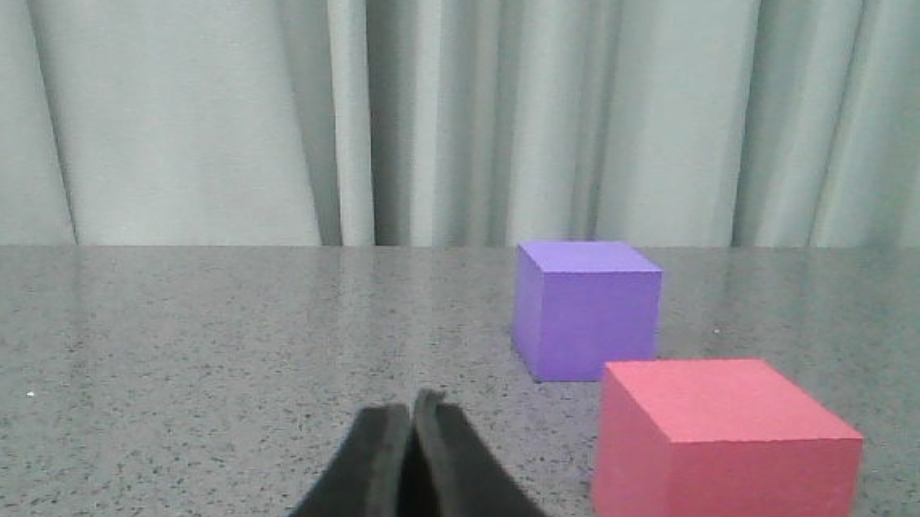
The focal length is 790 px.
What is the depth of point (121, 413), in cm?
36.7
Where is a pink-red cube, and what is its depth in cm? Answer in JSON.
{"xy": [728, 479], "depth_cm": 23.6}
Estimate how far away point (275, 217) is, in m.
0.66
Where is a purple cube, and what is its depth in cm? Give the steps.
Position in the image: (586, 309)
Edges: (514, 311), (659, 311)
Size in the image = 659 − 514 = 145 px
Physical size ≈ 7.9 cm
Distance = focal length × physical size ÷ size in the image = 790 × 7.9 ÷ 145 = 43.0 cm
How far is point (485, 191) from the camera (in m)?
0.69
